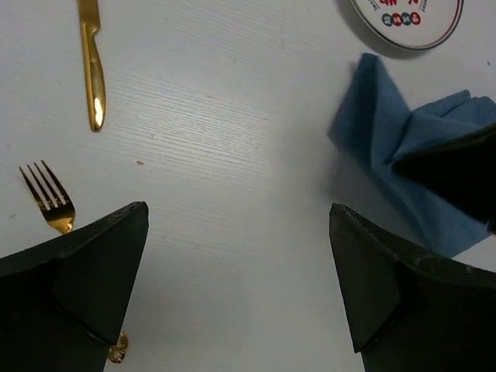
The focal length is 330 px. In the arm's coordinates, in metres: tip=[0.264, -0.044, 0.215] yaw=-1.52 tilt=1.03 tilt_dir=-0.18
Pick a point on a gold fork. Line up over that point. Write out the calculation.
Gold fork: pixel (49, 199)
Where the gripper would land: (174, 208)
Offset right in the image ≈ -0.115 m
Offset up in the image ≈ 0.008 m
Image right, in the arm's axes = (cos(yaw), sin(yaw)) = (cos(-1.52), sin(-1.52)) = (0.051, -0.999)
Image up, in the arm's axes = (-sin(yaw), cos(yaw)) = (0.999, 0.051)
Move = offset right * image right + offset up * image up = -0.115 * (0.051, -0.999) + 0.008 * (0.999, 0.051) = (0.002, 0.115) m
Target = tip + move = (0.264, -0.044) + (0.002, 0.115) = (0.266, 0.071) m
Distance to move = sqrt(0.002^2 + 0.115^2) = 0.115 m
Already lined up (within 0.02 m)? 0.115 >= 0.02, so no
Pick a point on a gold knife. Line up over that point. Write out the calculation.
Gold knife: pixel (91, 52)
Where the gripper would land: (174, 208)
Offset right in the image ≈ -0.084 m
Offset up in the image ≈ 0.150 m
Image right, in the arm's axes = (cos(yaw), sin(yaw)) = (cos(-1.52), sin(-1.52)) = (0.051, -0.999)
Image up, in the arm's axes = (-sin(yaw), cos(yaw)) = (0.999, 0.051)
Move = offset right * image right + offset up * image up = -0.084 * (0.051, -0.999) + 0.150 * (0.999, 0.051) = (0.146, 0.092) m
Target = tip + move = (0.264, -0.044) + (0.146, 0.092) = (0.410, 0.048) m
Distance to move = sqrt(0.146^2 + 0.092^2) = 0.173 m
Already lined up (within 0.02 m)? 0.173 >= 0.02, so no
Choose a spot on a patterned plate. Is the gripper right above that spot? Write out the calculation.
Patterned plate: pixel (402, 2)
Where the gripper would land: (174, 208)
Offset right in the image ≈ 0.299 m
Offset up in the image ≈ 0.279 m
Image right, in the arm's axes = (cos(yaw), sin(yaw)) = (cos(-1.52), sin(-1.52)) = (0.051, -0.999)
Image up, in the arm's axes = (-sin(yaw), cos(yaw)) = (0.999, 0.051)
Move = offset right * image right + offset up * image up = 0.299 * (0.051, -0.999) + 0.279 * (0.999, 0.051) = (0.294, -0.284) m
Target = tip + move = (0.264, -0.044) + (0.294, -0.284) = (0.558, -0.328) m
Distance to move = sqrt(0.294^2 + (-0.284)^2) = 0.409 m
Lined up (within 0.02 m)? 0.409 >= 0.02, so no
